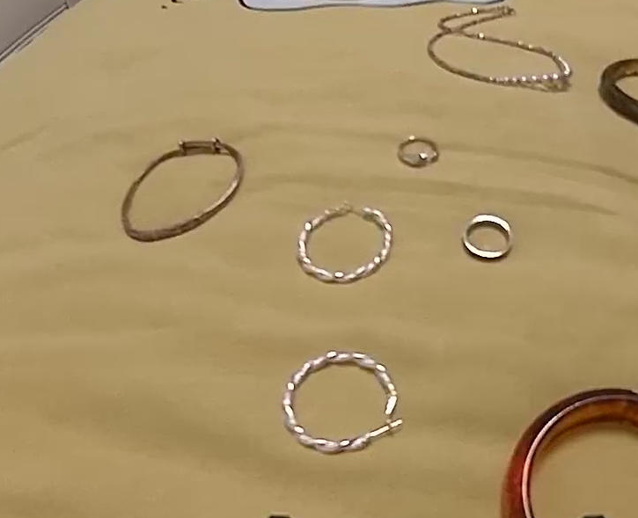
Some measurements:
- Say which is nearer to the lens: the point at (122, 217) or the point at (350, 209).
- The point at (350, 209).
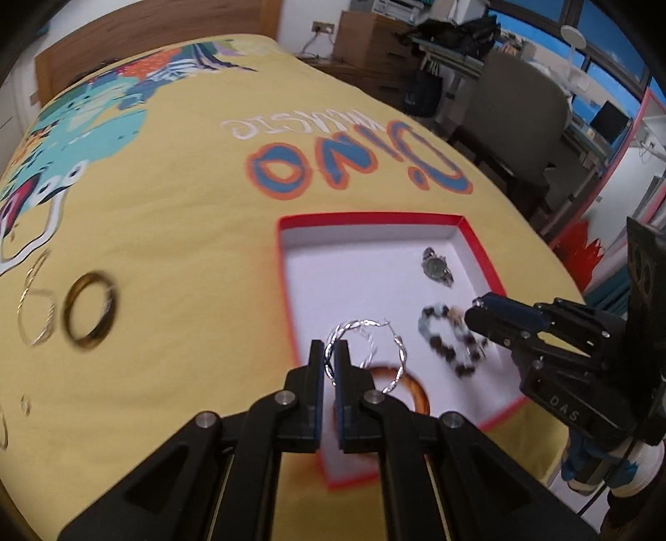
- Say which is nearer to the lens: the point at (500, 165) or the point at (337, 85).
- The point at (337, 85).
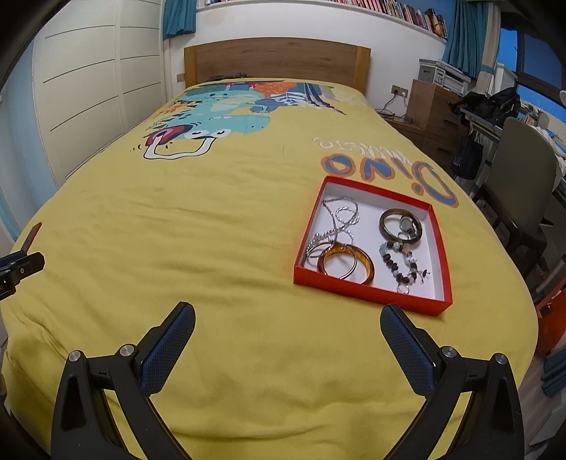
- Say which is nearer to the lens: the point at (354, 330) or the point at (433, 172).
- The point at (354, 330).
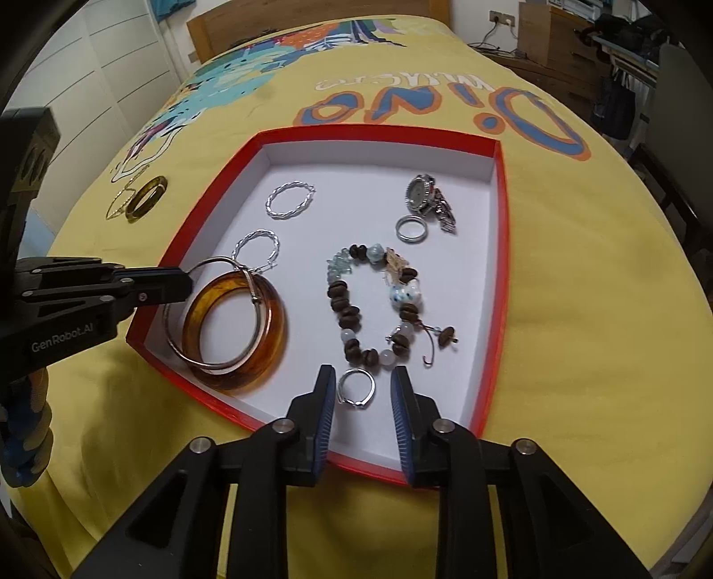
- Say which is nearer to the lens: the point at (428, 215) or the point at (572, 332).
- The point at (572, 332).
